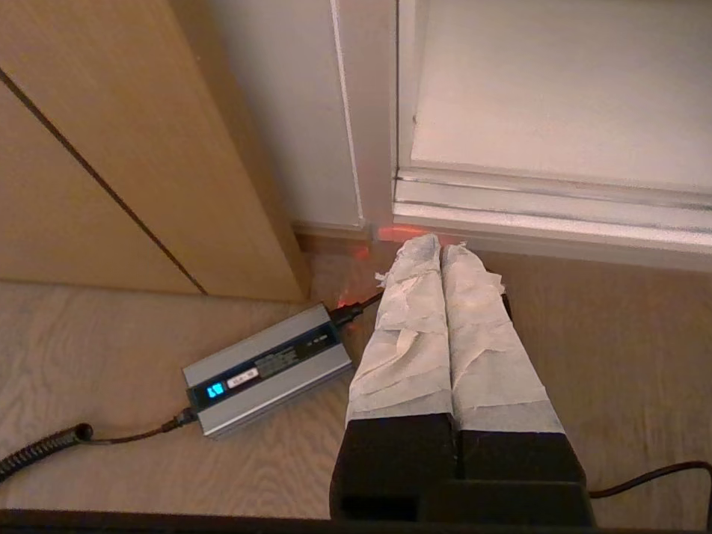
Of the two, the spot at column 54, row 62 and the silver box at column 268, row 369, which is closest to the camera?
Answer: Closer: the spot at column 54, row 62
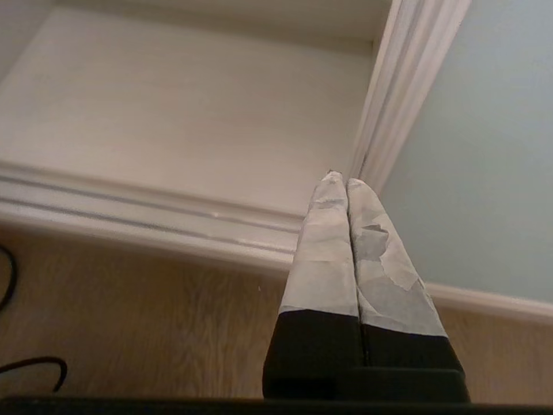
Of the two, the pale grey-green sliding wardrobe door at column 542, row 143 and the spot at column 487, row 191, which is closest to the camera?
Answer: Closer: the pale grey-green sliding wardrobe door at column 542, row 143
